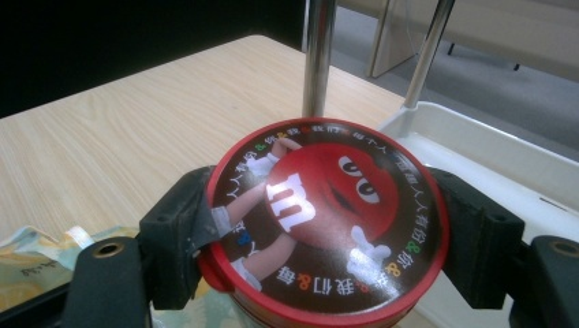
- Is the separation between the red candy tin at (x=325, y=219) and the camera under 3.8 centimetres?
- no
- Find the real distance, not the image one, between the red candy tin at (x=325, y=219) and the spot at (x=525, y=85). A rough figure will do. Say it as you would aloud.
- two hundred twenty-four centimetres
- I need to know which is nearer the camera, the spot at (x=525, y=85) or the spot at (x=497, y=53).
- the spot at (x=497, y=53)
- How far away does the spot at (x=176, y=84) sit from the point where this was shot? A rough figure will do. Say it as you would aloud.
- forty-six centimetres
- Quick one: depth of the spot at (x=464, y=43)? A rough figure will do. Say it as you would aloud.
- one hundred forty-one centimetres
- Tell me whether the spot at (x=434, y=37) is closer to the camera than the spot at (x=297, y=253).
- no
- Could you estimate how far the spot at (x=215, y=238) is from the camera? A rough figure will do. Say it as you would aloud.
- seven centimetres
